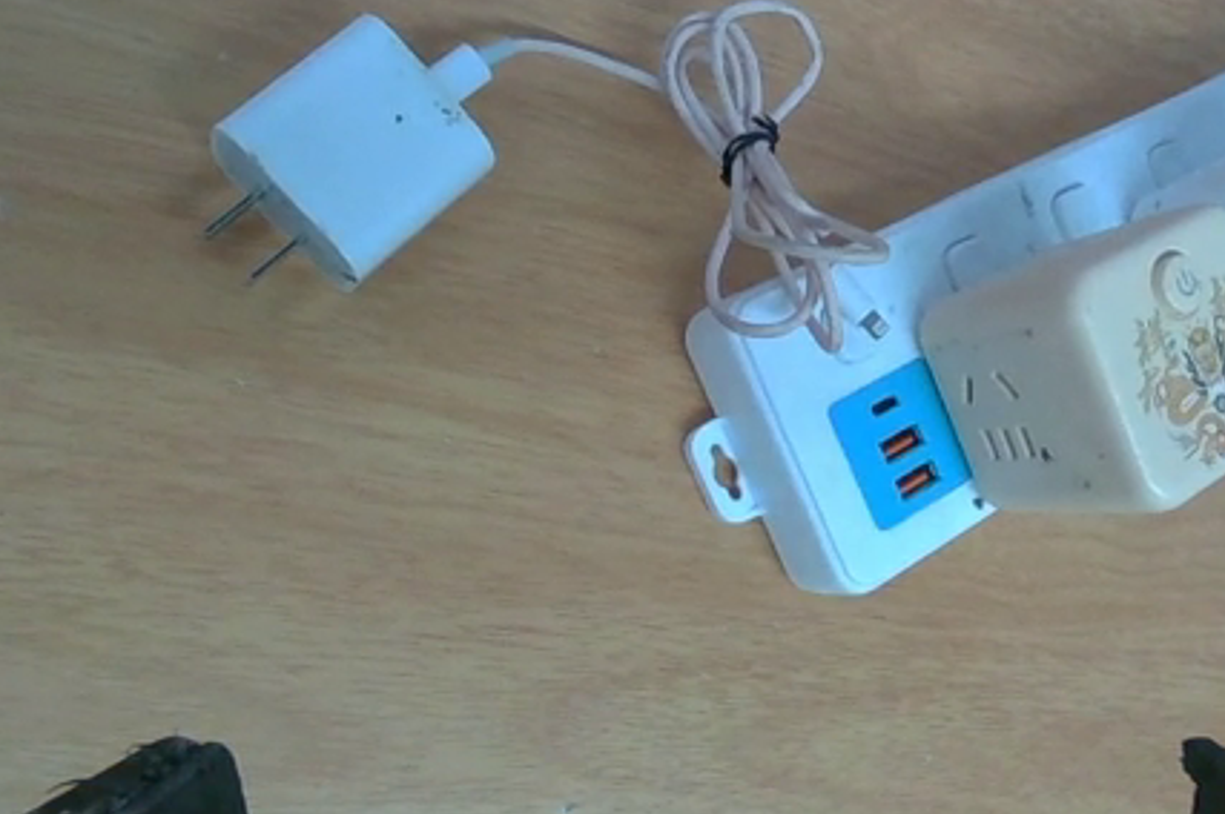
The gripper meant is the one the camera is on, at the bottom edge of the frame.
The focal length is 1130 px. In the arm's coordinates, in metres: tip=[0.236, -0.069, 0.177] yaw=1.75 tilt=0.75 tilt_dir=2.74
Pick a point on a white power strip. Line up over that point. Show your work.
White power strip: pixel (773, 462)
Spot straight below the gripper: (358, 664)
Gap right in the image ~ 0.091 m
Gap up in the image ~ 0.048 m
Image right, in the arm's axes = (cos(yaw), sin(yaw)) = (cos(1.75), sin(1.75)) = (-0.178, 0.984)
Image up, in the arm's axes = (-sin(yaw), cos(yaw)) = (-0.984, -0.178)
Move = gap right * image right + gap up * image up = 0.091 * (-0.178, 0.984) + 0.048 * (-0.984, -0.178) = (-0.063, 0.081) m
New position = tip + move = (0.236, -0.069) + (-0.063, 0.081) = (0.173, 0.012) m
Length of the move = sqrt((-0.063)**2 + 0.081**2) = 0.103 m
Lined up before the move (within 0.02 m)? 0.103 >= 0.02, so no
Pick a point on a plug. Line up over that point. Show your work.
Plug: pixel (357, 144)
Spot straight below the gripper: (358, 664)
Gap right in the image ~ -0.011 m
Gap up in the image ~ 0.109 m
Image right, in the arm's axes = (cos(yaw), sin(yaw)) = (cos(1.75), sin(1.75)) = (-0.178, 0.984)
Image up, in the arm's axes = (-sin(yaw), cos(yaw)) = (-0.984, -0.178)
Move = gap right * image right + gap up * image up = -0.011 * (-0.178, 0.984) + 0.109 * (-0.984, -0.178) = (-0.105, -0.030) m
New position = tip + move = (0.236, -0.069) + (-0.105, -0.030) = (0.131, -0.099) m
Length of the move = sqrt((-0.105)**2 + (-0.030)**2) = 0.109 m
Lined up before the move (within 0.02 m)? 0.109 >= 0.02, so no
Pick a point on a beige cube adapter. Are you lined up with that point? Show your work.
Beige cube adapter: pixel (1111, 376)
Spot straight below the gripper: (358, 664)
Gap right in the image ~ 0.133 m
Gap up in the image ~ 0.062 m
Image right, in the arm's axes = (cos(yaw), sin(yaw)) = (cos(1.75), sin(1.75)) = (-0.178, 0.984)
Image up, in the arm's axes = (-sin(yaw), cos(yaw)) = (-0.984, -0.178)
Move = gap right * image right + gap up * image up = 0.133 * (-0.178, 0.984) + 0.062 * (-0.984, -0.178) = (-0.085, 0.120) m
New position = tip + move = (0.236, -0.069) + (-0.085, 0.120) = (0.151, 0.051) m
Length of the move = sqrt((-0.085)**2 + 0.120**2) = 0.147 m
Lined up (within 0.02 m)? 0.147 >= 0.02, so no
